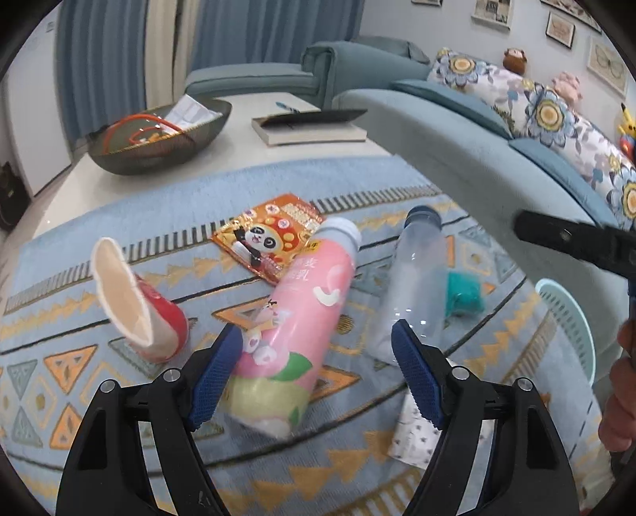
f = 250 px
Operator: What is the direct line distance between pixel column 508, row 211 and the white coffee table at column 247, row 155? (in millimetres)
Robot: 675 mm
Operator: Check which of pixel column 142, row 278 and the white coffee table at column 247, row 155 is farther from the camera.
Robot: The white coffee table at column 247, row 155
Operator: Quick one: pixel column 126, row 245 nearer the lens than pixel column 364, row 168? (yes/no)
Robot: Yes
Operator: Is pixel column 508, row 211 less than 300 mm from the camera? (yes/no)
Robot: No
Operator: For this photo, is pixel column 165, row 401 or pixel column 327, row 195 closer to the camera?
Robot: Pixel column 165, row 401
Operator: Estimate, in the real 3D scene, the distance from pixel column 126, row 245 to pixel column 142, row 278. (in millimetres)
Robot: 60 mm
